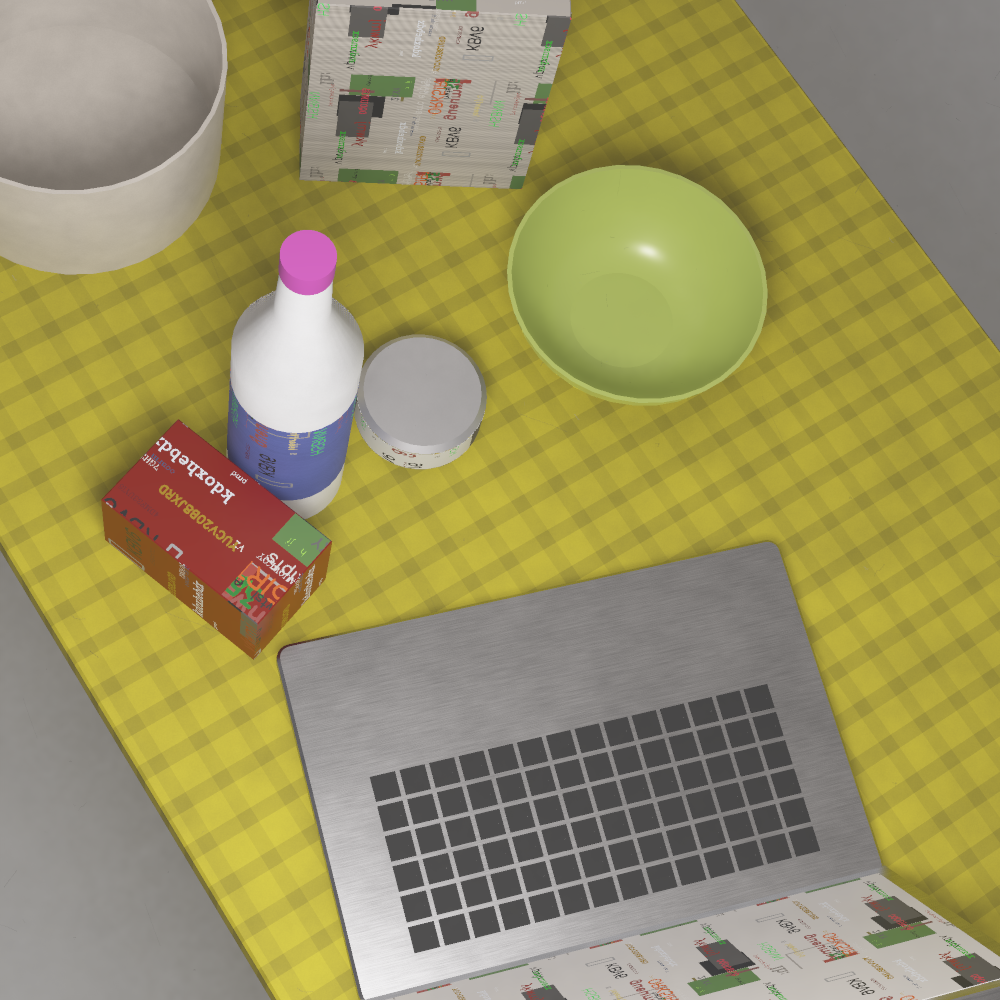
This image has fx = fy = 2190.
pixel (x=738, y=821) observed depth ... 4.5 ft
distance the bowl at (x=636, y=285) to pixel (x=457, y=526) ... 0.7 ft
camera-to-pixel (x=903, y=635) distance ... 4.7 ft
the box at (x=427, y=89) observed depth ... 4.6 ft
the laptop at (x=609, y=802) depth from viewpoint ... 4.5 ft
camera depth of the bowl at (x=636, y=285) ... 4.9 ft
